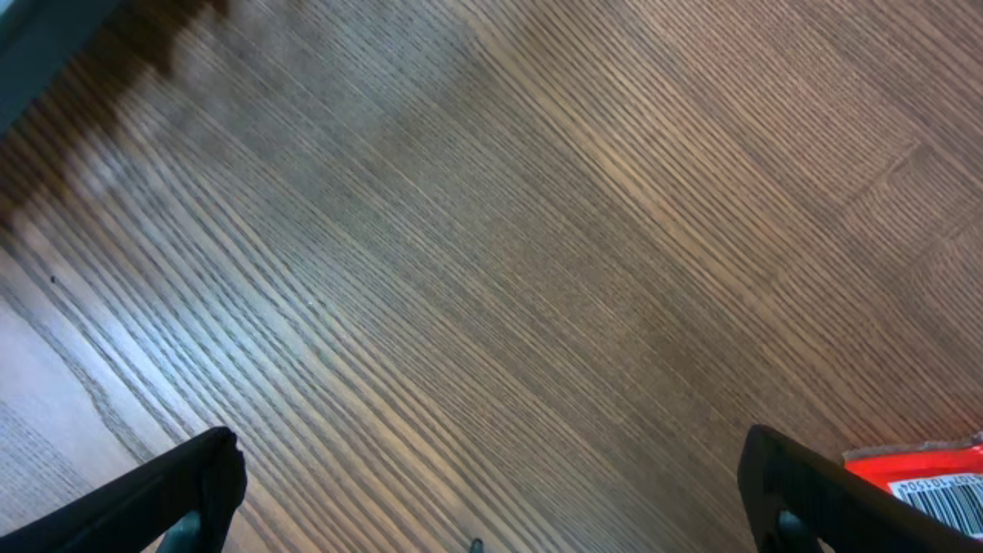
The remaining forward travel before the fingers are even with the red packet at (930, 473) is 3.1 in.
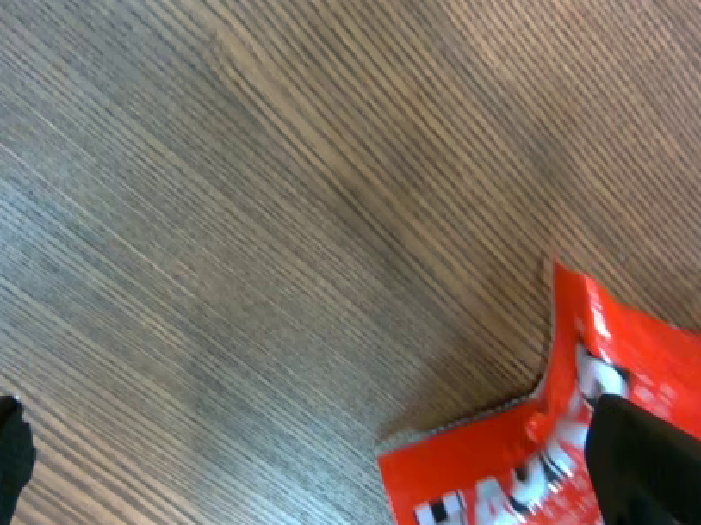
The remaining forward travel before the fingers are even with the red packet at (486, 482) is 2.2 in.
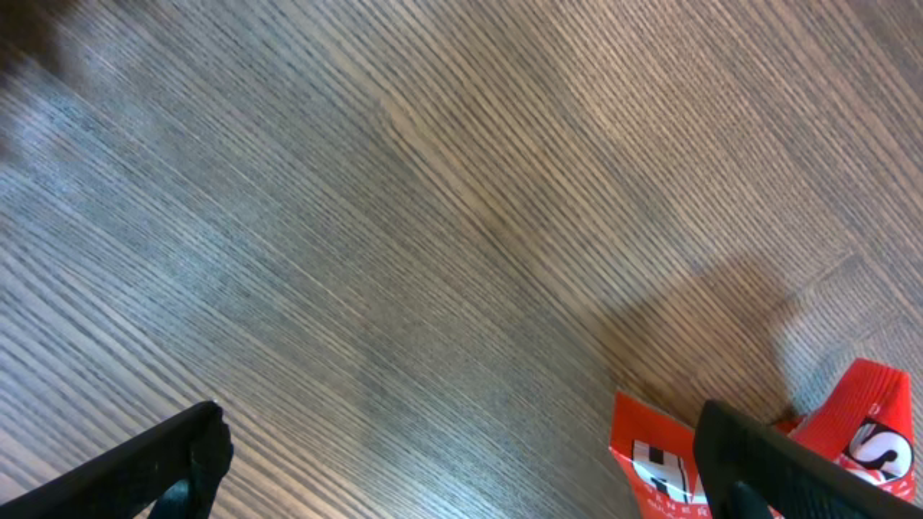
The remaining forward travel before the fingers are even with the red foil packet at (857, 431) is 1.7 in.
